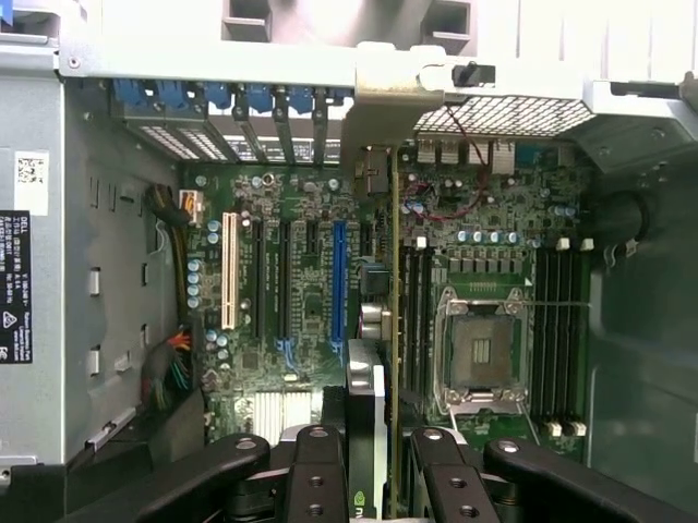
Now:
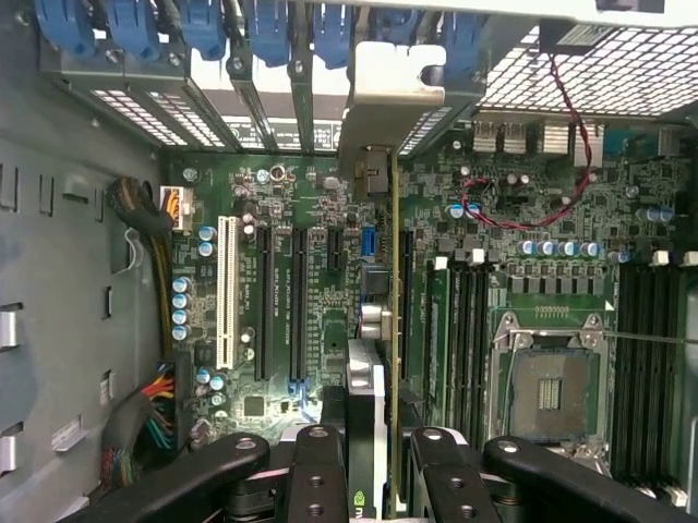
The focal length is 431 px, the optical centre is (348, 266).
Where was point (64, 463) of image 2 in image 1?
[122, 380]
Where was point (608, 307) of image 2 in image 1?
[527, 283]
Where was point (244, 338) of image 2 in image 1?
[243, 306]
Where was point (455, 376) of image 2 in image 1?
[407, 337]
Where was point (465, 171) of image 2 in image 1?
[412, 177]
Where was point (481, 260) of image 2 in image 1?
[423, 246]
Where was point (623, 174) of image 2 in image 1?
[538, 179]
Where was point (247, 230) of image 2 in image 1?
[244, 223]
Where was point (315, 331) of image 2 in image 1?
[298, 301]
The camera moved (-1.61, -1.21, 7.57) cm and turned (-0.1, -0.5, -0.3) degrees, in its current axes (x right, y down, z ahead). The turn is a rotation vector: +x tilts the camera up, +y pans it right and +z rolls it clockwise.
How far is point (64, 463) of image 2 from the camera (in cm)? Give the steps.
In image 1: (122, 380)
Lens distortion: small
With the camera's turn undone = (122, 380) rotated by (0.1, 0.5, 0.3) degrees = (126, 378)
Shift in y = 378 - 463 = -85 px
Pixels from centre = 378 - 266 = 112 px
Depth = (focal length * move down - pixels from centre * move ahead) / shift = (431 * (-1.21) - 112 * 7.57) / (-85) = (-521.51 - 847.84) / (-85) = -1369.35 / (-85) = 16.1 cm
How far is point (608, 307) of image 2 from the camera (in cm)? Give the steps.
In image 1: (527, 283)
Lens distortion: small
With the camera's turn undone = (527, 283) rotated by (0.1, 0.5, 0.3) degrees = (531, 283)
Shift in x = 531 - 608 = -77 px
Pixels from centre = 531 - 348 = 183 px
Depth = (focal length * move right - pixels from centre * move ahead) / shift = (431 * (-1.61) - 183 * 7.57) / (-77) = (-693.91 - 1385.31) / (-77) = -2079.22 / (-77) = 27.0 cm
